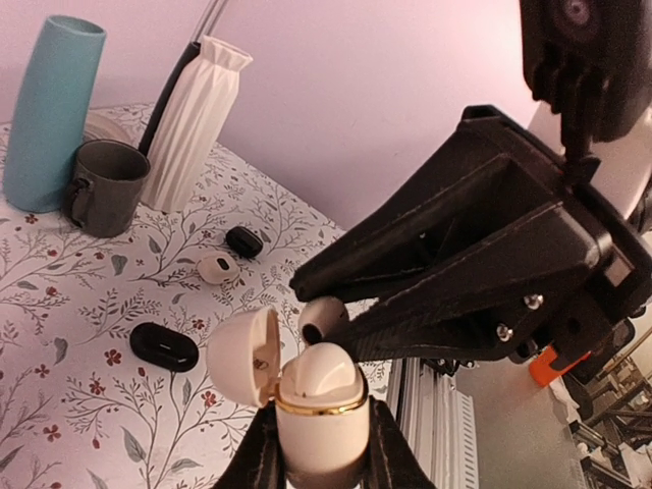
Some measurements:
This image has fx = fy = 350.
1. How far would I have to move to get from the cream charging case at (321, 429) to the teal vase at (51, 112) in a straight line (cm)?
The segment joining the cream charging case at (321, 429) and the teal vase at (51, 112) has a length of 36.5 centimetres.
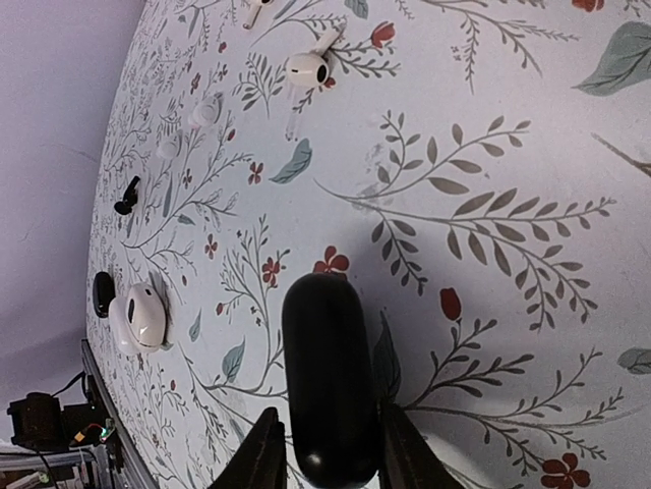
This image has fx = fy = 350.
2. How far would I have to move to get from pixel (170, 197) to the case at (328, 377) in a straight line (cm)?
The segment joining pixel (170, 197) and the case at (328, 377) has a length of 21.1 centimetres.
